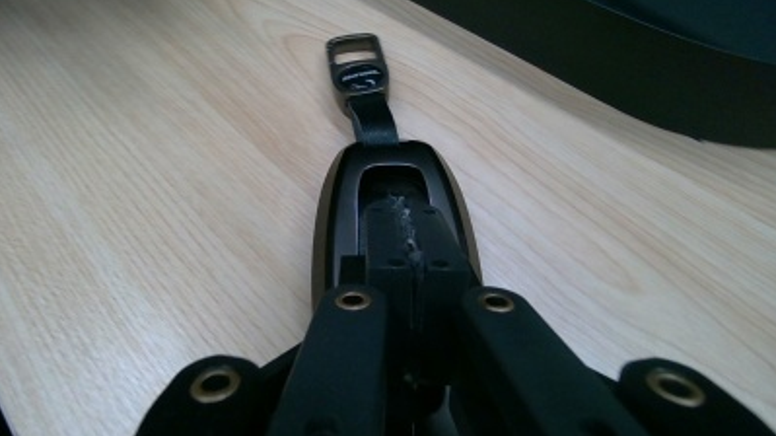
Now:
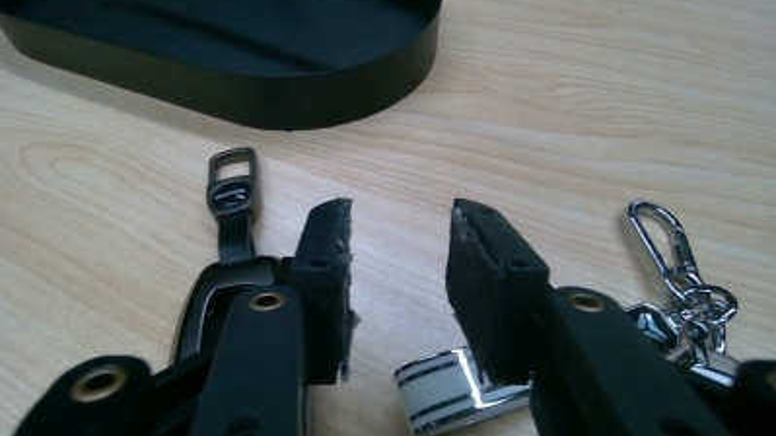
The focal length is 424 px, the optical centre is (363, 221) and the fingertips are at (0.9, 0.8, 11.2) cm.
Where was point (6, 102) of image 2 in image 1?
[305, 4]
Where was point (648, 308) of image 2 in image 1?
out of view
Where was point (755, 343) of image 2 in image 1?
out of view
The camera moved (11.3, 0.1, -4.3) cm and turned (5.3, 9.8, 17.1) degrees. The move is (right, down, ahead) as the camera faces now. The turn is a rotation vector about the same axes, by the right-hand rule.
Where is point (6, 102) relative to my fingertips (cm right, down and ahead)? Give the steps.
Same point in image 1: (305, 4)
Lens distortion: small
Corrected for the turn = (305, 4) rotated by (-5.3, -9.8, -17.1) degrees = (176, 79)
Shift in x = 176 − 6 = 170 px
Pixels from centre = 176 − 363 = -187 px
Depth = (focal length × move right − pixels from centre × move ahead) / shift = (424 × 11.3 − (-187) × (-4.3)) / 170 = (4791.2 − 804.1) / 170 = 3987.1 / 170 = 23.5 cm
Right of the camera ≈ -20.0 cm
Down from the camera ≈ -6.7 cm
Offset = (right, down, depth) − fingertips = (-20.0, -6.7, 23.5) − (0.9, 0.8, 11.2) = (-20.9, -7.5, 12.3) cm
If I closed now, would that point be between the fingertips? no
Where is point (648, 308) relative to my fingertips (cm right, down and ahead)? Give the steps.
Same point in image 1: out of view, so can't triangulate
Estimated depth ≈ 13.4 cm
Right of the camera = (x − centre x) × depth / focal length = (648 − 363) × 13.4 / 424 = 9.0 cm
Down from the camera = (y − centre y) × depth / focal length = (308 − 221) × 13.4 / 424 = 2.7 cm
Offset = (right, down, depth) − fingertips = (9.0, 2.7, 13.4) − (0.9, 0.8, 11.2) = (8.1, 1.9, 2.2) cm
If I closed now, would that point be between the fingertips? no
